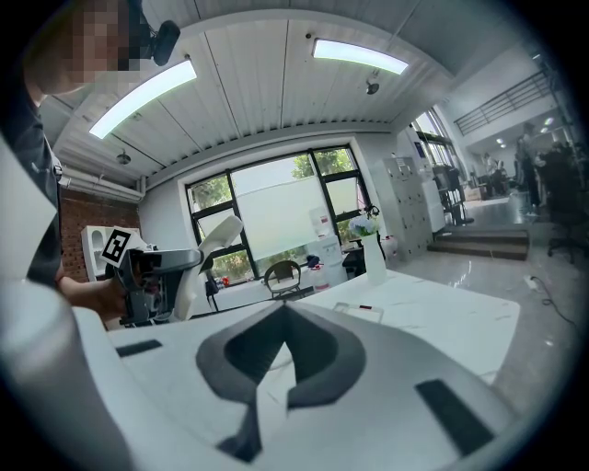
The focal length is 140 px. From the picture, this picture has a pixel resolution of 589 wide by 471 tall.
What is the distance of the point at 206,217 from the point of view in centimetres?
246.0

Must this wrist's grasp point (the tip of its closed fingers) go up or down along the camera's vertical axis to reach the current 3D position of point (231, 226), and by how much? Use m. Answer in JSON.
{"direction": "up", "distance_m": 0.068}

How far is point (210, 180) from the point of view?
2450 millimetres

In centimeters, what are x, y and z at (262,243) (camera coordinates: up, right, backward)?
(-14.6, -50.9, -252.1)

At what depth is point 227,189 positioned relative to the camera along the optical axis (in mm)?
2485

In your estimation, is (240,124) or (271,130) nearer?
(240,124)

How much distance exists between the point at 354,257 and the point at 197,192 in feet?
10.171

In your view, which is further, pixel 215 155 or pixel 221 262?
pixel 221 262

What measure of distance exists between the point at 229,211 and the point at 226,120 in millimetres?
1537

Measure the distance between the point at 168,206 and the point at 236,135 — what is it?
175.3 centimetres

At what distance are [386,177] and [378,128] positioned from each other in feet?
4.980

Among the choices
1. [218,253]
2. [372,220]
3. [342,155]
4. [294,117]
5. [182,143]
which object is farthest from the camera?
[342,155]

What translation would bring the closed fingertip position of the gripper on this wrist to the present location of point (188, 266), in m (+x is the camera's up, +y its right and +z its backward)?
(0.008, -0.143, -0.069)

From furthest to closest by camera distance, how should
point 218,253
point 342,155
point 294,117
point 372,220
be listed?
point 342,155
point 218,253
point 294,117
point 372,220

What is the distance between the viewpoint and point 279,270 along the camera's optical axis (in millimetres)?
2132

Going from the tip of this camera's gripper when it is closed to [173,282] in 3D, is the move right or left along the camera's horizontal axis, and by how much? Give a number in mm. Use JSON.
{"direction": "left", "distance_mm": 179}

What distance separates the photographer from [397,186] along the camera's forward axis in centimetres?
200.0

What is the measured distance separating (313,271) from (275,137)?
7.642 feet

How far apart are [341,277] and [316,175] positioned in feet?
6.445

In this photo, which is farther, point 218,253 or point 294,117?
point 218,253

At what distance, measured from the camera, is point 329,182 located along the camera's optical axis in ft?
8.943

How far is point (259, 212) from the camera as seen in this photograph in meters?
2.518

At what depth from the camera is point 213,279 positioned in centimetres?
245.7

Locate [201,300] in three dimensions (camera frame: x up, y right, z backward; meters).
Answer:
(-1.145, -1.570, -2.075)

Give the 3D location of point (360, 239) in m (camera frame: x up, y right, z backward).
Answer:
(-0.070, 1.148, -2.144)

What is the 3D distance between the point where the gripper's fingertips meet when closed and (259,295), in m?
2.412

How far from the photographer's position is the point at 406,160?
205.0cm
